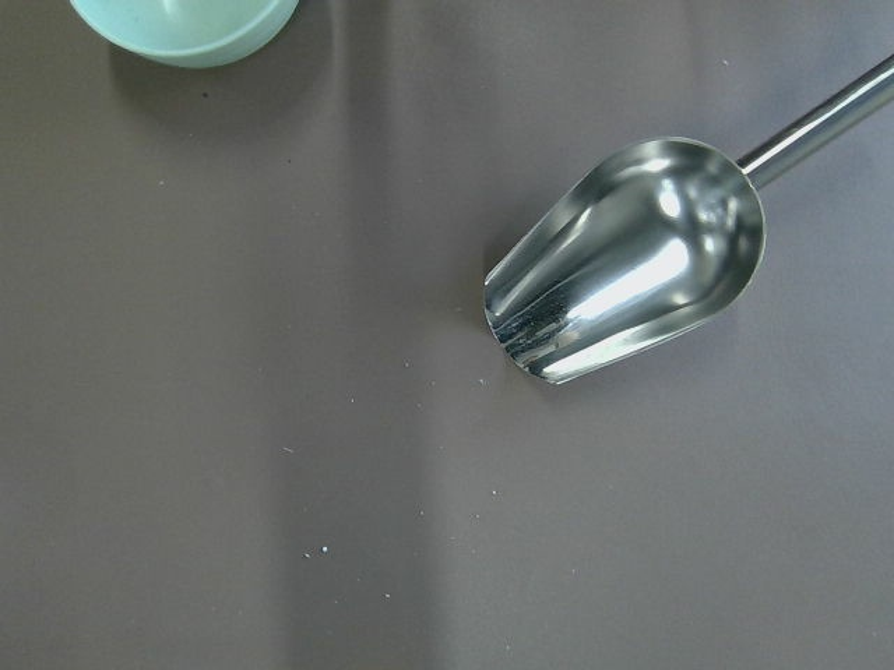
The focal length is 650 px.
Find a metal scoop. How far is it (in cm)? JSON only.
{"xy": [629, 260], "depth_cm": 33.6}
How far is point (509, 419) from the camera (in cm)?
36.4
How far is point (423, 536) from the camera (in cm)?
36.6
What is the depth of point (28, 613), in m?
0.381
